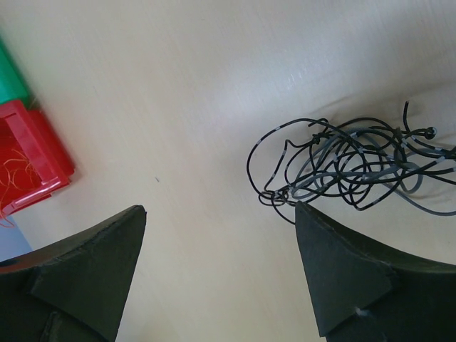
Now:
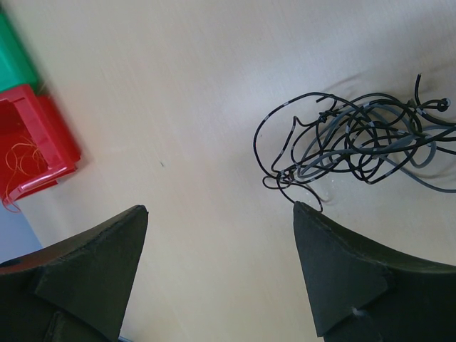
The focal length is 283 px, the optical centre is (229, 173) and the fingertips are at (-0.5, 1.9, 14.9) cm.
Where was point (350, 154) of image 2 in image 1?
[341, 178]
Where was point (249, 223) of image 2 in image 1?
[244, 238]
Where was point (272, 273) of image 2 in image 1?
[269, 285]
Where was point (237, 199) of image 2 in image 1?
[232, 215]
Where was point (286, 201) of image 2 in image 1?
[281, 219]
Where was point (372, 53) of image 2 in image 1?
[360, 75]
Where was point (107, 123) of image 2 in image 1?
[100, 138]
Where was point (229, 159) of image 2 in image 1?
[224, 178]
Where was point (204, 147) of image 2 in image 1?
[198, 164]
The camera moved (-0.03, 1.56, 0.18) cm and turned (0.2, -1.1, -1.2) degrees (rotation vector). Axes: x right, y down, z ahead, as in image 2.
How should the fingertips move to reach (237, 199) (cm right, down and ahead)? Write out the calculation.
In image 1: (232, 215)
Lens distortion: small
Corrected for the turn = (232, 215) rotated by (-0.2, 1.1, 1.2) degrees = (237, 216)
Disparity in y = 216 - 199 = 17 px
Pixels from centre = 216 - 173 = 43 px
Depth = (focal length × move down - pixels from centre × move ahead) / disparity = (283 × 1.56 - 43 × 0.18) / 17 = (441.48 - 7.74) / 17 = 433.74 / 17 = 25.5 cm
Right of the camera = (x - centre x) × depth / focal length = (237 - 229) × 25.5 / 283 = 0.7 cm
Down from the camera = (y - centre y) × depth / focal length = (199 - 173) × 25.5 / 283 = 2.3 cm
Offset = (right, down, depth) - fingertips = (0.7, 2.3, 25.5) - (-0.5, 1.9, 14.9) = (1.2, 0.4, 10.6) cm
Would the fingertips close on that exact spot? no
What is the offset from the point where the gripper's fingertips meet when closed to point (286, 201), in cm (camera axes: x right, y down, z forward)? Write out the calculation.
In image 1: (281, 219)
Lens distortion: small
Corrected for the turn = (281, 219) rotated by (-0.2, 1.1, 1.2) degrees = (286, 221)
Disparity in y = 221 - 201 = 20 px
Pixels from centre = 221 - 173 = 48 px
Depth = (focal length × move down - pixels from centre × move ahead) / disparity = (283 × 1.56 - 48 × 0.18) / 20 = (441.48 - 8.64) / 20 = 432.84 / 20 = 21.6 cm
Right of the camera = (x - centre x) × depth / focal length = (286 - 229) × 21.6 / 283 = 4.4 cm
Down from the camera = (y - centre y) × depth / focal length = (201 - 173) × 21.6 / 283 = 2.1 cm
Offset = (right, down, depth) - fingertips = (4.4, 2.1, 21.6) - (-0.5, 1.9, 14.9) = (4.9, 0.2, 6.7) cm
Would the fingertips close on that exact spot? no
